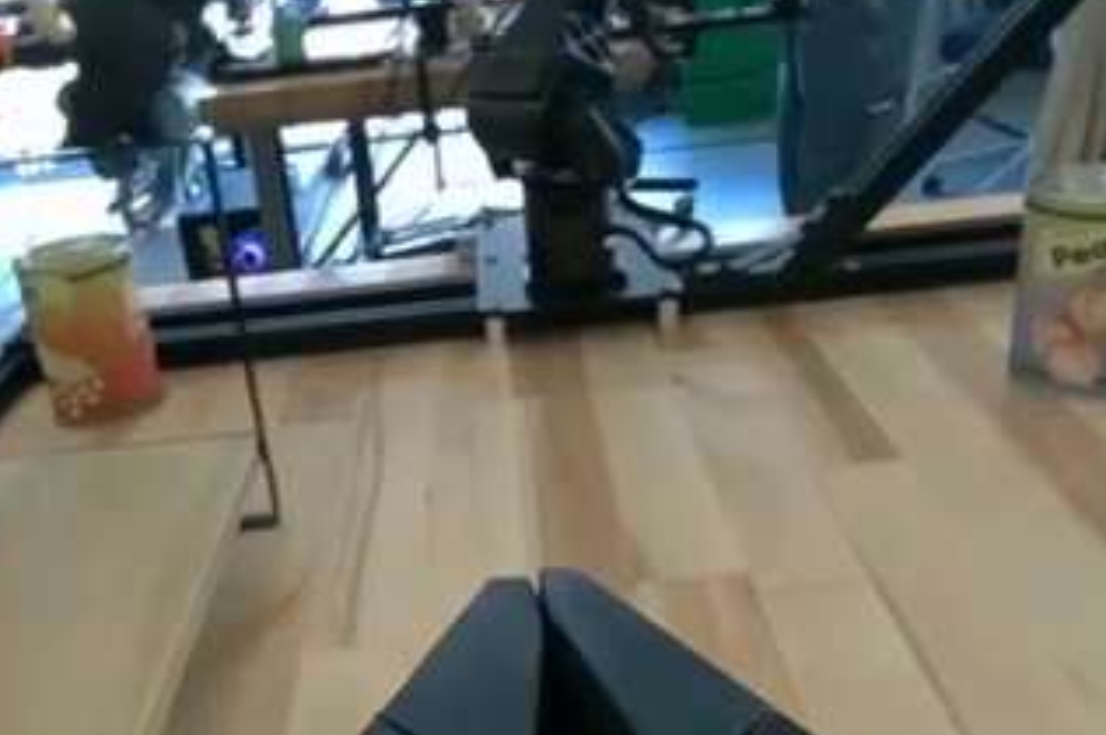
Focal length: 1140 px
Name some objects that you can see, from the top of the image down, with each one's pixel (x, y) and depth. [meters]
wooden board: [901, 218]; 0.751 m
wooden board: [414, 271]; 0.802 m
orange tin can: [92, 337]; 0.641 m

